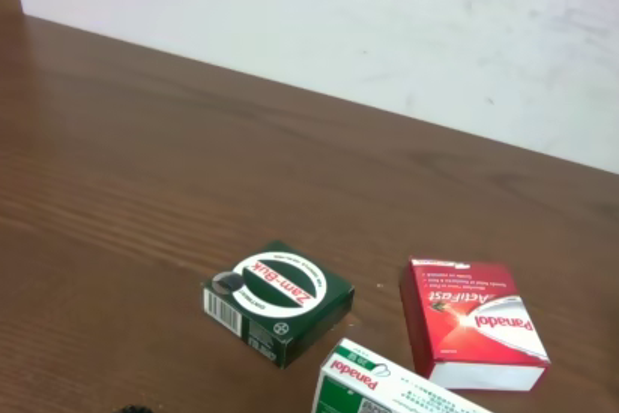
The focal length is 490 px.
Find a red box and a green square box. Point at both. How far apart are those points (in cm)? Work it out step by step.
Red box: at (474, 338), depth ≈ 28.1 cm
Green square box: at (277, 299), depth ≈ 27.9 cm
Offset across the image ≈ 11.5 cm
Depth offset = 28.1 − 27.9 = 0.2 cm
Distance = √(offset across the image² + depth offset²) = √(11.5² + 0.2²) = 11.5 cm
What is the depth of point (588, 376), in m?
0.316
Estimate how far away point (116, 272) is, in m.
0.306
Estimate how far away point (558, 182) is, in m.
0.531
